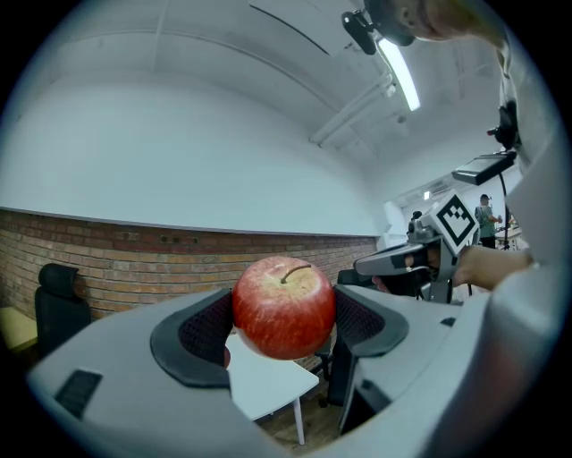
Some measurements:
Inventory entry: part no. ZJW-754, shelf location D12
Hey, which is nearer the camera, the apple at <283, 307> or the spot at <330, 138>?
the apple at <283, 307>
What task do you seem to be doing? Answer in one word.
Grasping
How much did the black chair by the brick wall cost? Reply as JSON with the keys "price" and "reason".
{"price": null, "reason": "The photo can't show what the chair cost."}
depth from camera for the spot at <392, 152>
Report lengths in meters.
2.32 m
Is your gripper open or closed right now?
My gripper is closed around an apple.
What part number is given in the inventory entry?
The part number given is ZJW-754.
